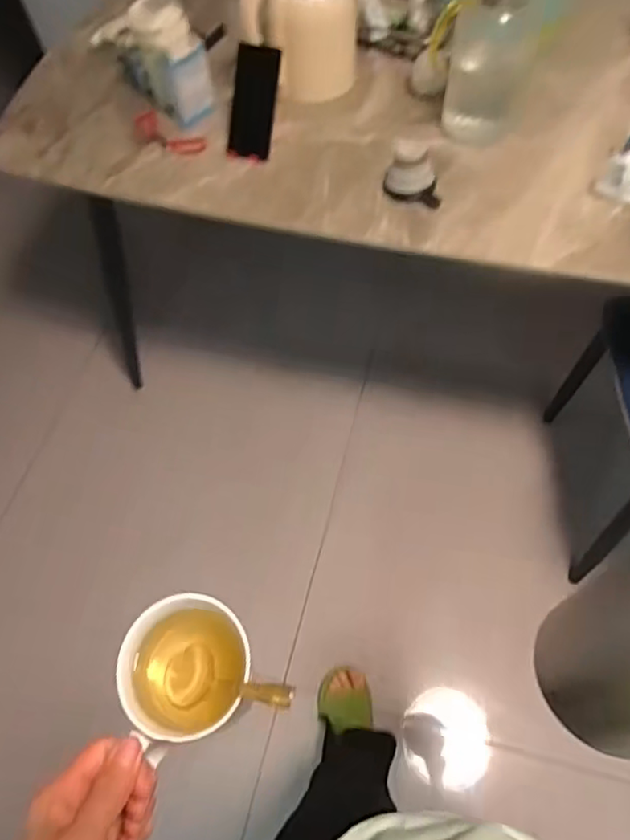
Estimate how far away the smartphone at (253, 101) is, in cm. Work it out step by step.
Edge pixels: (260, 45), (247, 159)
Physical size parallel to the image plane ~ 18.3 cm
Apparent size = sqrt((260 - 247)**2 + (159 - 45)**2) = 115 px
Focal length ~ 590 px
Distance from the camera = focal length * physical size / apparent size = 590 * 18.3 / 115 = 93.9 cm
